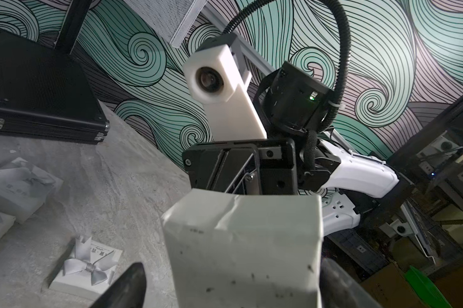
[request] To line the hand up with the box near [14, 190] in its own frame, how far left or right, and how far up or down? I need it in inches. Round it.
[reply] left 13 in; down 4 in
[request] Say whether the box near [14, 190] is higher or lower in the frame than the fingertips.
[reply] higher
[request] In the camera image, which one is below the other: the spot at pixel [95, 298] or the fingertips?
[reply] the spot at pixel [95, 298]
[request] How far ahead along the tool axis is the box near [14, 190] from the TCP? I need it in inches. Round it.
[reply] approx. 7 in
